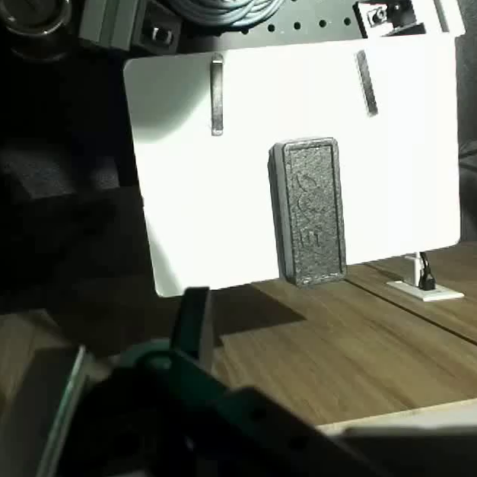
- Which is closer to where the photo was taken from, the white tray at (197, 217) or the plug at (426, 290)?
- The white tray is closer to the camera.
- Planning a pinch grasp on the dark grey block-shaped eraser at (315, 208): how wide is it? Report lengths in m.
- roughly 0.061 m
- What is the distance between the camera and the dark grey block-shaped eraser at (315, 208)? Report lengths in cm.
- About 48.7 cm from the camera.
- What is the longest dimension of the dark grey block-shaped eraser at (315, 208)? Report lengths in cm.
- I'd guess 12.7 cm.
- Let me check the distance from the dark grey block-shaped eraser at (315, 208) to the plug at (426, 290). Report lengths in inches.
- approx 26.3 in
